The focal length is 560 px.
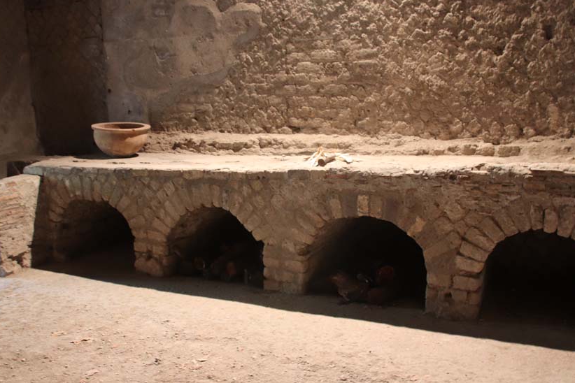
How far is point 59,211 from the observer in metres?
6.84

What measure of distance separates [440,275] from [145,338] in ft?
8.64

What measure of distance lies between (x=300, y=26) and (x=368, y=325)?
153 inches

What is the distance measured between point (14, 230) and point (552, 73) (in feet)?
20.3

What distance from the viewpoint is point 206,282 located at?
6.21 meters

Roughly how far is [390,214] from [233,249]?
2275 millimetres

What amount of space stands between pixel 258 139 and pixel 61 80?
338cm

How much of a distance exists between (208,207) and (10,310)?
2267mm

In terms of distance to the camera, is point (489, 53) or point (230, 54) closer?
point (489, 53)

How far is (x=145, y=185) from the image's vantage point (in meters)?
6.25

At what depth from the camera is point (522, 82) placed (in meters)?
5.84

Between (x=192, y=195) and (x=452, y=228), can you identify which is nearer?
(x=452, y=228)

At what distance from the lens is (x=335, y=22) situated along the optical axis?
6755 millimetres

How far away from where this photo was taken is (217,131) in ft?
25.3

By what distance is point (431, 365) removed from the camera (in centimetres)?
412

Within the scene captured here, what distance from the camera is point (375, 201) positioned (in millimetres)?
5163

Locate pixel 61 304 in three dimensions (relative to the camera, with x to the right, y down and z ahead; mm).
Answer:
(-2224, 1111, 5542)

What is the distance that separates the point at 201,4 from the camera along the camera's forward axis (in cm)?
751

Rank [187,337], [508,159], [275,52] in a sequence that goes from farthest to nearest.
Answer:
[275,52] → [508,159] → [187,337]

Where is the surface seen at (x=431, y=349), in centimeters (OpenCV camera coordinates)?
(115, 125, 439)

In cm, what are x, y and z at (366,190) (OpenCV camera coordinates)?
(74, -1, 522)

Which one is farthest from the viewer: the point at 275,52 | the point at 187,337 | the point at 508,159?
the point at 275,52
